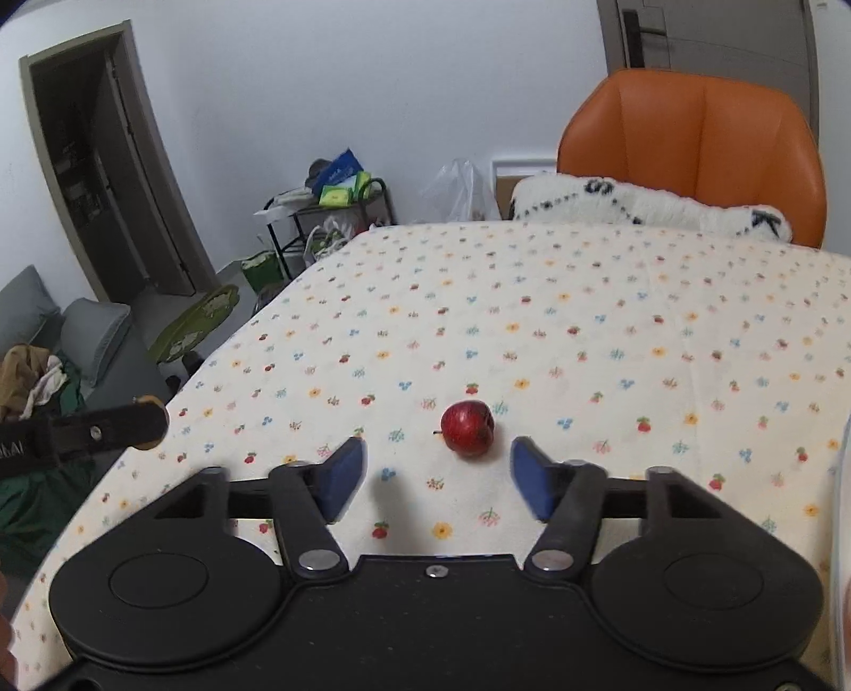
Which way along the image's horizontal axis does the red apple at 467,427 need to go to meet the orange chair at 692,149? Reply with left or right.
right
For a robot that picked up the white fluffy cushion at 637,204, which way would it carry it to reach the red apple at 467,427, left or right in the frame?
left
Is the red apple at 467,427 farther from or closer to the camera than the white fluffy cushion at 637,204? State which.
closer
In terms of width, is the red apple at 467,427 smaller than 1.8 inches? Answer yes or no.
yes
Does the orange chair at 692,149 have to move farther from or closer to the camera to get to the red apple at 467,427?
closer
